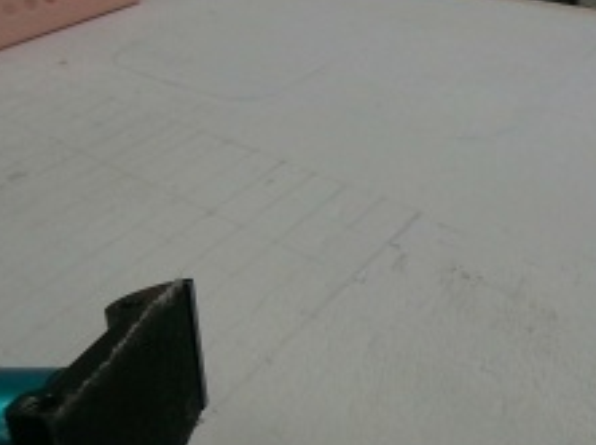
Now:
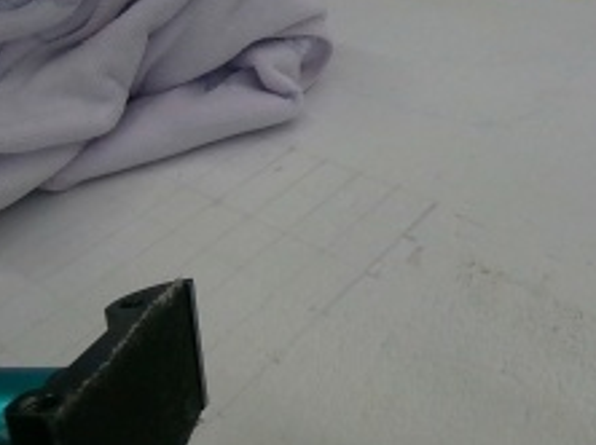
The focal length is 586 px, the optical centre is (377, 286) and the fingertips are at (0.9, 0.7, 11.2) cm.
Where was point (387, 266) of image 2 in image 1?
[373, 272]
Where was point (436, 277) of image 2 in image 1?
[419, 282]
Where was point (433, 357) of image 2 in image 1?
[416, 357]
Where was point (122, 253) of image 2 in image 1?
[120, 261]
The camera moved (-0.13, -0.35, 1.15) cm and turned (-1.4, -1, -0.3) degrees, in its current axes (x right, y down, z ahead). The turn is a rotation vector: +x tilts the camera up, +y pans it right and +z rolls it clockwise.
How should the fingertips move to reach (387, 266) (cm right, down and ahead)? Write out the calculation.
Same point in image 1: (373, 272)
Lens distortion: small
Without the rotation = (373, 272) rotated by (1.4, 1, 0.3) degrees = (383, 258)
Disparity in y = 258 − 266 = -8 px, too small to triangulate
Depth ≈ 21.0 cm
Right of the camera = (x − centre x) × depth ÷ focal length = (387 − 377) × 21.0 ÷ 586 = 0.4 cm
Down from the camera = (y − centre y) × depth ÷ focal length = (266 − 286) × 21.0 ÷ 586 = -0.7 cm
Offset = (right, down, depth) − fingertips = (0.4, -0.7, 21.0) − (0.9, 0.7, 11.2) = (-0.5, -1.4, 9.8) cm
Between the fingers? no
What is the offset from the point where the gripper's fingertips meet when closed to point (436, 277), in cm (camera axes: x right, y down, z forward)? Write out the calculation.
Same point in image 1: (419, 282)
Lens distortion: small
Without the rotation = (419, 282) rotated by (1.4, 1, 0.3) degrees = (429, 268)
Disparity in y = 268 − 277 = -9 px, too small to triangulate
Depth ≈ 20.5 cm
Right of the camera = (x − centre x) × depth ÷ focal length = (436 − 377) × 20.5 ÷ 586 = 2.1 cm
Down from the camera = (y − centre y) × depth ÷ focal length = (277 − 286) × 20.5 ÷ 586 = -0.3 cm
Offset = (right, down, depth) − fingertips = (2.1, -0.3, 20.5) − (0.9, 0.7, 11.2) = (1.2, -1.0, 9.3) cm
Between the fingers? no
